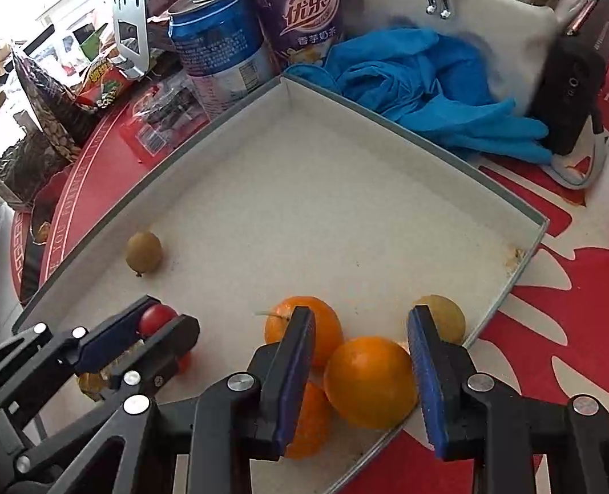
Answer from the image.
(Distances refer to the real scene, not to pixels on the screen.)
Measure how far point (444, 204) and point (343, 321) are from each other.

about 7.7 cm

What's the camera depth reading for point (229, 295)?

about 17.1 cm

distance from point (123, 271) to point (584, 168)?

about 28.1 cm

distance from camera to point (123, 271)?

about 19.5 cm

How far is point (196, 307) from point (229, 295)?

about 2.0 cm

